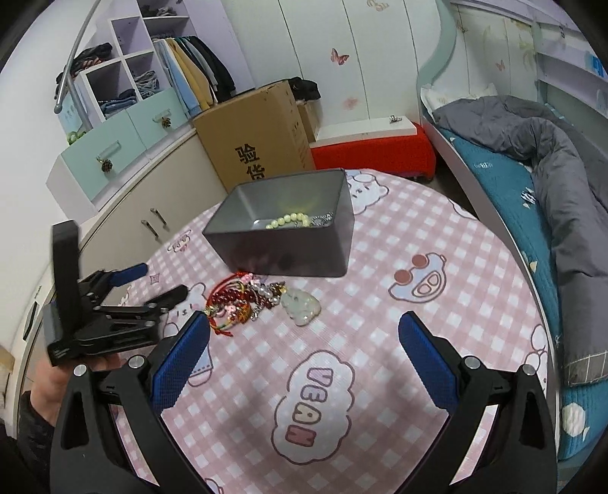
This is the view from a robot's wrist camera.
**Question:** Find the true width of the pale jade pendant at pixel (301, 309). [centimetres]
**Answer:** 2.9 centimetres

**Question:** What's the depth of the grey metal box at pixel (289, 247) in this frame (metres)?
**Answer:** 0.211 metres

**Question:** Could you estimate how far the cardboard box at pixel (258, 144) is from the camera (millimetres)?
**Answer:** 1000 millimetres

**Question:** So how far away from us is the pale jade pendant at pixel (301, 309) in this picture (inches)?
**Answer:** 8.3 inches

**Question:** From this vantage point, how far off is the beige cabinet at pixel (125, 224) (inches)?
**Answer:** 25.6 inches

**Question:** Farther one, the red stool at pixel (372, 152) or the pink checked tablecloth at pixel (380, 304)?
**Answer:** The red stool

